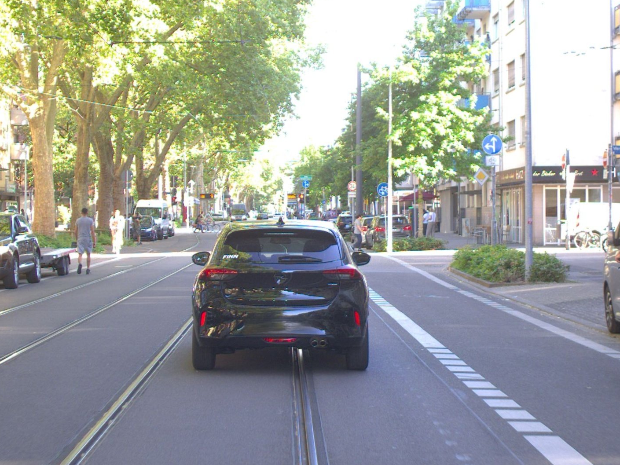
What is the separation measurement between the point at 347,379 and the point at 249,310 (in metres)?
1.10

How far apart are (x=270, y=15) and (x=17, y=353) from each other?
54.6 m

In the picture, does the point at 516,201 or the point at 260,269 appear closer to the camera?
the point at 260,269

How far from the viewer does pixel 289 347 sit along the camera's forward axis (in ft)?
44.6

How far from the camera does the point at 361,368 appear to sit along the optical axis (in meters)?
13.9

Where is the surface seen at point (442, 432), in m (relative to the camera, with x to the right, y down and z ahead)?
(0.94, 1.41, 10.67)

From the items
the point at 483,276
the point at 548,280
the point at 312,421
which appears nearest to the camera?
the point at 312,421

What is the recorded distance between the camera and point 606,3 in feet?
210

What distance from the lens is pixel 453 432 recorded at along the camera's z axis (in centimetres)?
1071

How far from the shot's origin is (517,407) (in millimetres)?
12222

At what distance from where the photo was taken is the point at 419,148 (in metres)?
63.3

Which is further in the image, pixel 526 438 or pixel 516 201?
pixel 516 201

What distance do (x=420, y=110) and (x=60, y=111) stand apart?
1659cm

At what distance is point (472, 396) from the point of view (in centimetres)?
1274

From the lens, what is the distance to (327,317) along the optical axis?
13.6m

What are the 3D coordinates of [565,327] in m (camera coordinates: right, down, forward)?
(3.70, 1.36, 21.89)

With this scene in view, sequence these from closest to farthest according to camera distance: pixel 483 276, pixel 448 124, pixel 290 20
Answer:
pixel 483 276, pixel 448 124, pixel 290 20

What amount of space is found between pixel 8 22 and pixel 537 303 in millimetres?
34882

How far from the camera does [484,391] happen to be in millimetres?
13310

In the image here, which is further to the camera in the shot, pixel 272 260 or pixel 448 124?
pixel 448 124

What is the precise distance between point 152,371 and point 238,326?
1386 millimetres

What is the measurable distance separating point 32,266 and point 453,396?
21.4 meters

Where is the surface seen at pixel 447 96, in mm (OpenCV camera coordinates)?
(5708, -5616, 62719)
